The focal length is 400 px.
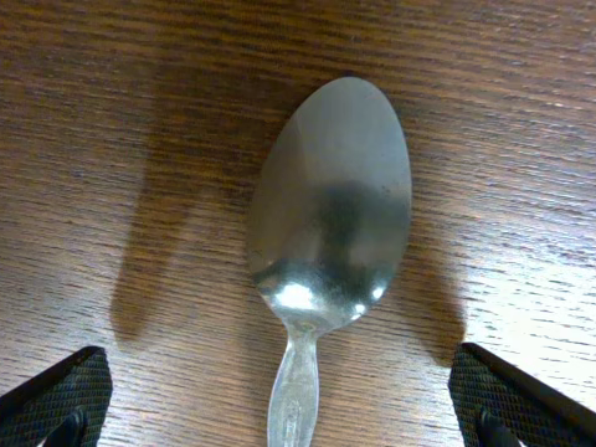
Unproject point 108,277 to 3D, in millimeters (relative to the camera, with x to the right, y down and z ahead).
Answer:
(-43, 12, 90)

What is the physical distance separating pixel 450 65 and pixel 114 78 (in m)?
0.06

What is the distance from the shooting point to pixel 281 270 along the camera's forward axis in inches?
2.78

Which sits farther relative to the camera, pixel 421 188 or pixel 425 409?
pixel 425 409

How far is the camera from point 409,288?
0.09 metres

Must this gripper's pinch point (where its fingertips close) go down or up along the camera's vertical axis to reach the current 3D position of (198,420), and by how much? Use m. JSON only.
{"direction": "down", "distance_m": 0.022}

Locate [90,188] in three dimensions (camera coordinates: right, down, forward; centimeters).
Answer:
(-4.2, -0.7, 8.0)

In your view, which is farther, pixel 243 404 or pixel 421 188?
pixel 243 404

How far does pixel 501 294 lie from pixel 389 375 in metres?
0.03

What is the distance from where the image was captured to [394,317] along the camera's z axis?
94 millimetres

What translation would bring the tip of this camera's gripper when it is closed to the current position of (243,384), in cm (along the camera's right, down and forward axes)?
(-1.0, 0.8, 1.0)

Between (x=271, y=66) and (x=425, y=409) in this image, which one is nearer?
(x=271, y=66)

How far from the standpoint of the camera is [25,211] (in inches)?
3.27

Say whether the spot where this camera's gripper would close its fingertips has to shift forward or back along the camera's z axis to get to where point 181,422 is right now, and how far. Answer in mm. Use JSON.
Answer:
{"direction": "forward", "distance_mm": 17}

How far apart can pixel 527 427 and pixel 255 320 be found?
57mm

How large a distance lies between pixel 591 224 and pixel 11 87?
0.377 feet

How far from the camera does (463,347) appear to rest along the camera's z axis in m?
0.09

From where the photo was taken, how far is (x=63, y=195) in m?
0.08

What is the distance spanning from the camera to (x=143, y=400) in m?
0.11

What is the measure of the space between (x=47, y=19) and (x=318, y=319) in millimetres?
70

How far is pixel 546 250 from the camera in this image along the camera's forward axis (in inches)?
3.37

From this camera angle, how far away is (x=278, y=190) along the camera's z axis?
0.07m

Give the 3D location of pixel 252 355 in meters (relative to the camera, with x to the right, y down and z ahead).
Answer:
(-0.011, 0.033, 0.100)

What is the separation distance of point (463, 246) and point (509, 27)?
0.135 ft

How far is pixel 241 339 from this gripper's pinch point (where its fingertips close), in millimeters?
11
